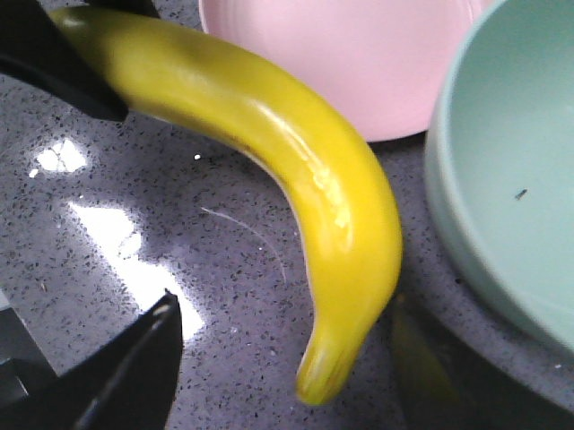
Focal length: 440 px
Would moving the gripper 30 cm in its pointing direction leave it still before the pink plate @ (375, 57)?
No.
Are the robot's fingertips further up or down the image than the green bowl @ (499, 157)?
The robot's fingertips are further down in the image.
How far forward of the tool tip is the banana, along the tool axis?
That'd be 7.3 cm.
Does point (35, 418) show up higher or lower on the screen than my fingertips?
Point (35, 418) is lower in the image.
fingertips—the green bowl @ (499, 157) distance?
The gap is 20.5 cm.
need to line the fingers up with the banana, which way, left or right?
Left, that's it.
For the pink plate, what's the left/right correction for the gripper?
For the pink plate: 5.9 cm right.
